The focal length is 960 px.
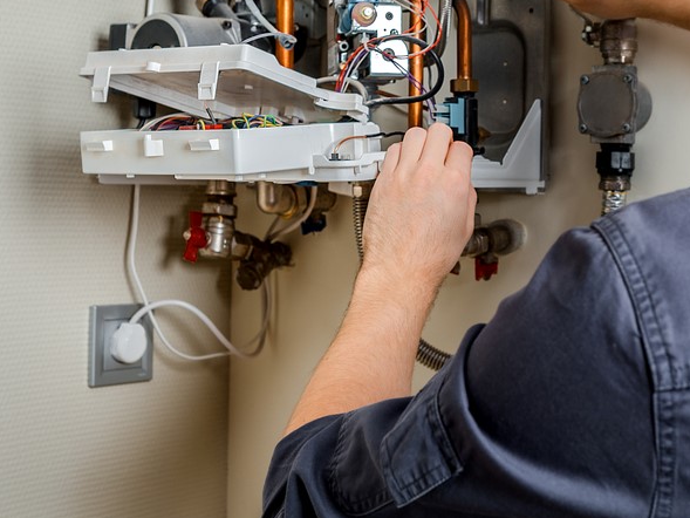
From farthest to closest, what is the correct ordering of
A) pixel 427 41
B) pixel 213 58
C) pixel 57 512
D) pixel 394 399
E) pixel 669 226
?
pixel 57 512
pixel 427 41
pixel 213 58
pixel 394 399
pixel 669 226

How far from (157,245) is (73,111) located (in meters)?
0.23

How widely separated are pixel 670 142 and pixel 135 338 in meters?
0.74

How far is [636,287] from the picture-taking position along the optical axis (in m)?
0.52

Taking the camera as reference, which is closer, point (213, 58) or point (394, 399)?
point (394, 399)

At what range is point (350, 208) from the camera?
136 cm

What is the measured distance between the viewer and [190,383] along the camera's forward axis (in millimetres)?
1444

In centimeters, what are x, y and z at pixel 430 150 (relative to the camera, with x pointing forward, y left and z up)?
(93, -8, 11)

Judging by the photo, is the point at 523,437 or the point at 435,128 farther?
the point at 435,128

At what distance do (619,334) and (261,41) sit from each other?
32.0 inches

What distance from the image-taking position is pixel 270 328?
4.78 ft

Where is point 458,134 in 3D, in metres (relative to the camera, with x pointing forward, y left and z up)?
(1.09, -0.13, 0.14)

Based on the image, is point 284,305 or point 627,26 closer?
point 627,26

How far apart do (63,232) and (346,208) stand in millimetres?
379

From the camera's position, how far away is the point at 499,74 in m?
1.18

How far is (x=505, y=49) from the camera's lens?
1176mm

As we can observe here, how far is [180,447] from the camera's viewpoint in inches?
56.7

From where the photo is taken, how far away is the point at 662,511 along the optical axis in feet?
1.76

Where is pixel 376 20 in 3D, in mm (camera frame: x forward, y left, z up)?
(1019, -34, 255)

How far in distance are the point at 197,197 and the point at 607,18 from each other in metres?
0.66

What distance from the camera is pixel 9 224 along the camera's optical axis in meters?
1.20

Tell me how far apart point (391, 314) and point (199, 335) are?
654 millimetres

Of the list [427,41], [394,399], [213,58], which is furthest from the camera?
[427,41]
